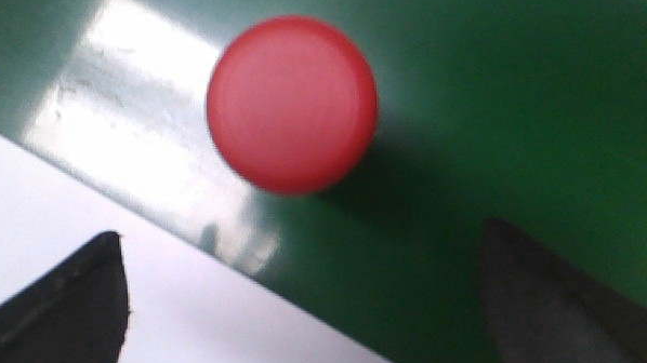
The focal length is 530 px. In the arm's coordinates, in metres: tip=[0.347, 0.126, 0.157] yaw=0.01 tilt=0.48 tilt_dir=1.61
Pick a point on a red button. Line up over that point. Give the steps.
Red button: pixel (292, 96)
Spot straight below the gripper: (312, 236)
Error right in the picture ≈ -0.003 m
Error up in the picture ≈ 0.034 m
Picture right, in the arm's axes = (cos(yaw), sin(yaw)) = (cos(0.01), sin(0.01)) = (1.000, 0.010)
Picture up, in the arm's axes = (-sin(yaw), cos(yaw)) = (-0.010, 1.000)
Move = error right × picture right + error up × picture up = -0.003 × (1.000, 0.010) + 0.034 × (-0.010, 1.000) = (-0.003, 0.034) m
Target = tip + move = (0.347, 0.126) + (-0.003, 0.034) = (0.344, 0.160) m
Distance to move = √((-0.003)² + 0.034²) = 0.034 m
Already lined up (within 0.02 m)? 0.034 ≥ 0.02, so no
